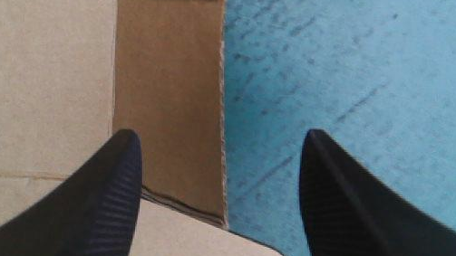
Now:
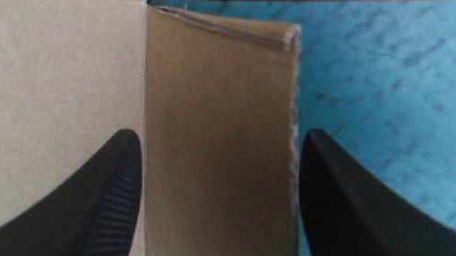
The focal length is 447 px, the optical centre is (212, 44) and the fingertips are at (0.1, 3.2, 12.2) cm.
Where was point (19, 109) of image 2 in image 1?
[12, 69]
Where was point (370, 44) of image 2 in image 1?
[270, 21]
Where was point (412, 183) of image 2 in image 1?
[296, 112]
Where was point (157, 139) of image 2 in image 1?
[125, 84]
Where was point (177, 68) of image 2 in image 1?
[143, 28]
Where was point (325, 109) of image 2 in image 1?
[241, 65]
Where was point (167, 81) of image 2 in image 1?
[135, 40]
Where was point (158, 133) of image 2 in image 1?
[126, 80]
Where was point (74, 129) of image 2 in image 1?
[58, 83]
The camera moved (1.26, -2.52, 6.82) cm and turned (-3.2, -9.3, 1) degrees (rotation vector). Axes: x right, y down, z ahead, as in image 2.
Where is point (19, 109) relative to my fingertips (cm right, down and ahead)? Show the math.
In image 1: (12, 69)
Lens distortion: small
With the camera's turn undone = (12, 69) rotated by (3.2, 9.3, -1) degrees = (94, 46)
Shift in x = 94 - 19 = 75 px
Pixels from centre = 94 - 212 = -118 px
Depth = (focal length × move right - pixels from centre × move ahead) / shift = (447 × 1.26 - (-118) × 6.82) / 75 = (563.22 - (-804.76)) / 75 = 1367.98 / 75 = 18.2 cm
Right of the camera = (x - centre x) × depth / focal length = (19 - 212) × 18.2 / 447 = -7.9 cm
Down from the camera = (y - centre y) × depth / focal length = (109 - 44) × 18.2 / 447 = 2.6 cm
From the fingertips = (right, down, depth) - fingertips = (-7.9, 2.6, 18.2) - (0.1, 3.2, 12.2) = (-8.0, -0.6, 6.0) cm
Is that point where the fingertips would close? no
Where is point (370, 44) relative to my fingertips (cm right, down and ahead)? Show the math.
In image 1: (270, 21)
Lens distortion: small
With the camera's turn undone = (270, 21) rotated by (3.2, 9.3, -1) degrees = (346, -7)
Shift in y = -7 - 44 = -51 px
Pixels from centre = -7 - 44 = -51 px
Depth = (focal length × move down - pixels from centre × move ahead) / shift = (447 × (-2.52) - (-51) × 6.82) / (-51) = (-1126.44 - (-347.82)) / (-51) = -778.62 / (-51) = 15.3 cm
Right of the camera = (x - centre x) × depth / focal length = (370 - 212) × 15.3 / 447 = 5.4 cm
Down from the camera = (y - centre y) × depth / focal length = (44 - 44) × 15.3 / 447 = 0.0 cm
From the fingertips = (right, down, depth) - fingertips = (5.4, 0.0, 15.3) - (0.1, 3.2, 12.2) = (5.3, -3.2, 3.1) cm
Is that point where the fingertips would close? no
